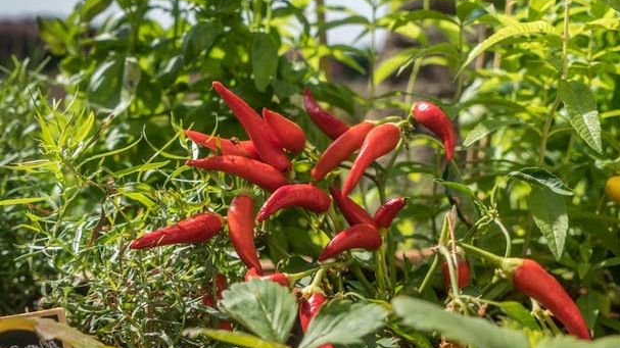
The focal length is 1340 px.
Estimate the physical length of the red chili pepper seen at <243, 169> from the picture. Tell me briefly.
close to 5.0 cm
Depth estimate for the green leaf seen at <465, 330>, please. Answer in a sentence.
It's 50.1 cm away.
